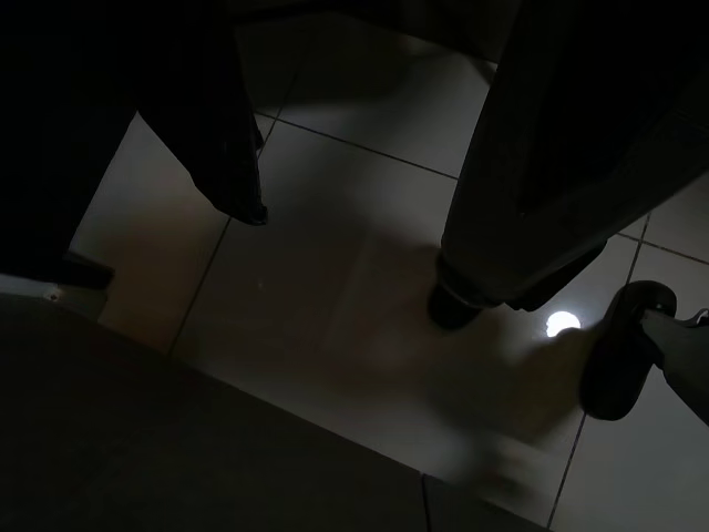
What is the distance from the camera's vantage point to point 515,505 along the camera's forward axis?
0.551 m

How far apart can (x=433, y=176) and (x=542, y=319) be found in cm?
25.0

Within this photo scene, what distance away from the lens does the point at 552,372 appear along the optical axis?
57.6cm

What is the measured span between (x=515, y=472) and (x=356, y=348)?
0.260 meters

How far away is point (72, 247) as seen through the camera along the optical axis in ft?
2.257

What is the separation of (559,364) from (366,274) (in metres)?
0.285

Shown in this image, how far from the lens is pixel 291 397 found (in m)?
0.609

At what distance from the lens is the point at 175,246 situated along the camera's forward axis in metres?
0.666

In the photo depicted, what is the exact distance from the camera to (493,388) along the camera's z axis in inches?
22.88

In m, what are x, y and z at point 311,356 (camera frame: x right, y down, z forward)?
(-0.060, 0.114, 0.618)

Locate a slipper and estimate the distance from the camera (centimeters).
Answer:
(619, 355), 53.4 centimeters

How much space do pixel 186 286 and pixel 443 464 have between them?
441mm

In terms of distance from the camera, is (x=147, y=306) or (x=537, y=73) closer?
(x=537, y=73)

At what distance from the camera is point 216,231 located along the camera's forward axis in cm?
66.1

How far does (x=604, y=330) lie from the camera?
0.577 metres

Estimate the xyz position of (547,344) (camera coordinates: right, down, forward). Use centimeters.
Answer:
(25.6, 9.2, 58.1)

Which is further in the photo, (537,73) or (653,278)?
(653,278)
